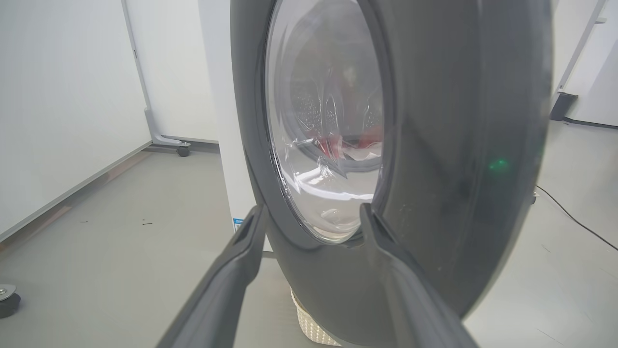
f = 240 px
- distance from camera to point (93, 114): 73.4 centimetres
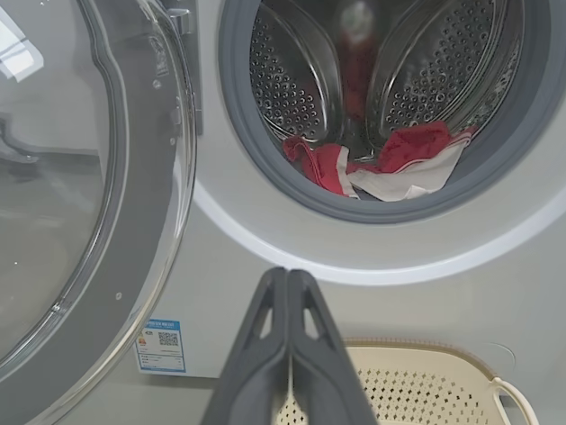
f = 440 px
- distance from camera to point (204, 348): 54.0 centimetres
